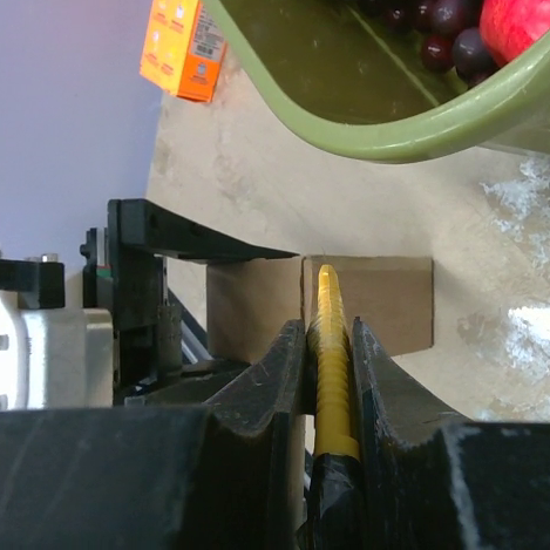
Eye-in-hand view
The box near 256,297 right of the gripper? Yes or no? no
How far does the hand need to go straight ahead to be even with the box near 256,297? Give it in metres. 0.08 metres
